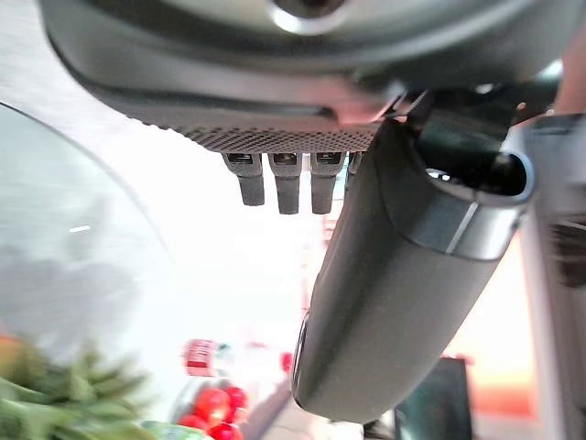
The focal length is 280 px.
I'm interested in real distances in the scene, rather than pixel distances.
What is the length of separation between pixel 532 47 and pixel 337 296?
5.8cm

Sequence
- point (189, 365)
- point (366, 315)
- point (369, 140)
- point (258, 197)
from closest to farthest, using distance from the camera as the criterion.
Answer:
point (366, 315)
point (369, 140)
point (258, 197)
point (189, 365)

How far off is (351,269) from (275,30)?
0.047 metres

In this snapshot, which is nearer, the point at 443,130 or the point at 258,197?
the point at 443,130

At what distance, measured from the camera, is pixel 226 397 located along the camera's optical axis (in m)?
0.526

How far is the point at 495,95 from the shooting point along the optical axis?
0.049 metres

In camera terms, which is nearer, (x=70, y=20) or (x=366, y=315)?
(x=70, y=20)

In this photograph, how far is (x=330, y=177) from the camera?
0.155 m

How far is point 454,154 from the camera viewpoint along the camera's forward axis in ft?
0.180

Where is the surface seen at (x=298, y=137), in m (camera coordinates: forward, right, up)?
(0.088, -0.002, 0.030)

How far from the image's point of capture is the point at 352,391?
83mm

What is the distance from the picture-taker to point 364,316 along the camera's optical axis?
64 millimetres

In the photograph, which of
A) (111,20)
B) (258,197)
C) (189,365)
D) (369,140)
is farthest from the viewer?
(189,365)

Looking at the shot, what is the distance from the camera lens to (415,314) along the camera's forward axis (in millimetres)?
61

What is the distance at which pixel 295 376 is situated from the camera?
10.0cm

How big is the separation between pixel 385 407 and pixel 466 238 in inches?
2.49

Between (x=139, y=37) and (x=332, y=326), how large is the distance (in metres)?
0.070

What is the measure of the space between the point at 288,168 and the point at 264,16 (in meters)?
0.099

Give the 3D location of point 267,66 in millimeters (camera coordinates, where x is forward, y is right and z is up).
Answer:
(47, -6, 28)

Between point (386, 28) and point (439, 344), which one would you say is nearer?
point (386, 28)

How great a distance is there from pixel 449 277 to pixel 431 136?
28mm

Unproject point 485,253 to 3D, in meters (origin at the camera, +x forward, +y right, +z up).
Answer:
(0.053, 0.034, -0.004)

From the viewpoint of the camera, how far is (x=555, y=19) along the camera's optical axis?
0.039m
